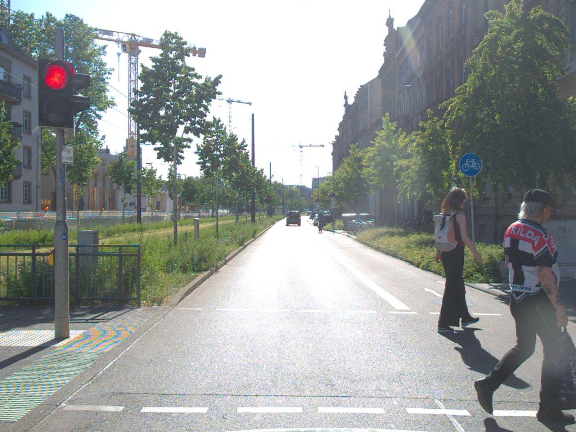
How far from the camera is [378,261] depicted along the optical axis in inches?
788

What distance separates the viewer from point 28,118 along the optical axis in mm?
55910

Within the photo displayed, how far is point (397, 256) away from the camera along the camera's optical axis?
22.9 m

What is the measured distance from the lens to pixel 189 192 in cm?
7593

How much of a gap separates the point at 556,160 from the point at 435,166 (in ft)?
35.3

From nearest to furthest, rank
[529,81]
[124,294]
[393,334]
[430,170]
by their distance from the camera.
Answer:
[393,334]
[124,294]
[529,81]
[430,170]

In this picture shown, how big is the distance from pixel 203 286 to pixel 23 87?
4944cm

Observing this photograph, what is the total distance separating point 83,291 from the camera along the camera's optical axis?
9.92m

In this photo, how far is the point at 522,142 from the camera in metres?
14.4

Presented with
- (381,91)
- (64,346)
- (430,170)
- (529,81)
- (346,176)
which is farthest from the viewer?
(381,91)

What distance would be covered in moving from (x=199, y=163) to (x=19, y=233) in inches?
346

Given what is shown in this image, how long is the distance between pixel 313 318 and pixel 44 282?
186 inches

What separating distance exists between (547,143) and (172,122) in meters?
10.3

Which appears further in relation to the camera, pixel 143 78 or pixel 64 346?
pixel 143 78

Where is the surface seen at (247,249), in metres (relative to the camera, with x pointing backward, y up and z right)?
(-25.07, -1.38, -1.74)

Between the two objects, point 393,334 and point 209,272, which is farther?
point 209,272

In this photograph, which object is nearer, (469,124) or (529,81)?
(529,81)

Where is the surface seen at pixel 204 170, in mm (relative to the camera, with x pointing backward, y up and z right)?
(-26607, 1973, -3801)

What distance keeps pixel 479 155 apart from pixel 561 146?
2.76m

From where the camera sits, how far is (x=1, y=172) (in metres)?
26.3

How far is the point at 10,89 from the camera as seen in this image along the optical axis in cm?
5037

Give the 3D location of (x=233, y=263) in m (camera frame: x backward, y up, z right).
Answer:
(-17.88, -1.39, -1.66)

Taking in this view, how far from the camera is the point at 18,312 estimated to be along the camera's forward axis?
9.09 m
